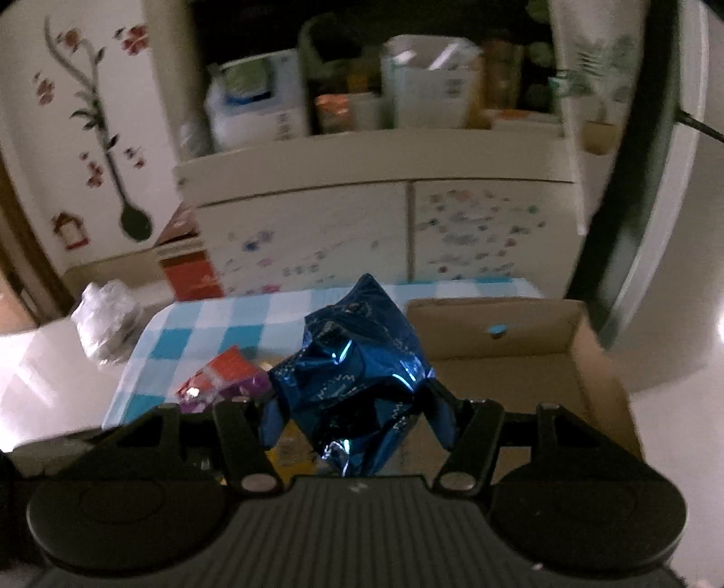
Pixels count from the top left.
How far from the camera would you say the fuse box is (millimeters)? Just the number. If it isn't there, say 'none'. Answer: none
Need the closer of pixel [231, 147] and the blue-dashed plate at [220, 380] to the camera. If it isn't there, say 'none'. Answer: none
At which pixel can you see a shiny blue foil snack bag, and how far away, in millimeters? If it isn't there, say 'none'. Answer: [357, 362], 120 mm
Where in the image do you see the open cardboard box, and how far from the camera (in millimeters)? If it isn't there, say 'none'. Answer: [588, 362], 289 mm
